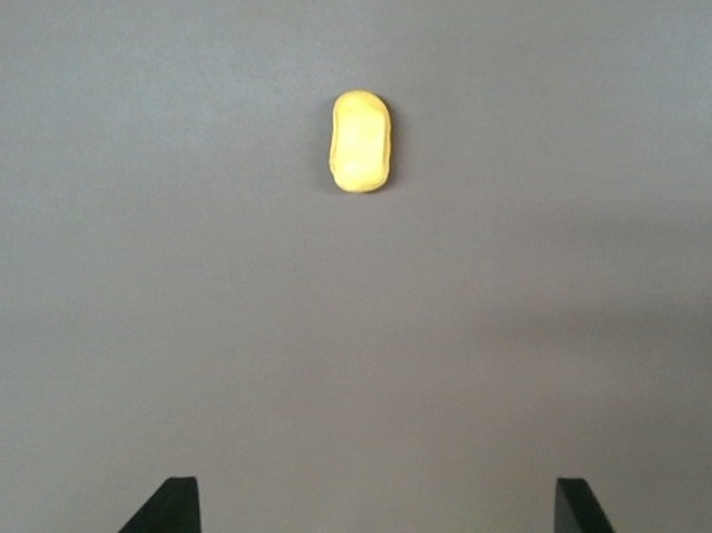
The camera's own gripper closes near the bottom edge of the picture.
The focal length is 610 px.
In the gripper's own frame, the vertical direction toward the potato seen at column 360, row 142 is up.
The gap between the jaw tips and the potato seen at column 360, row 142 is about 0.431 metres.
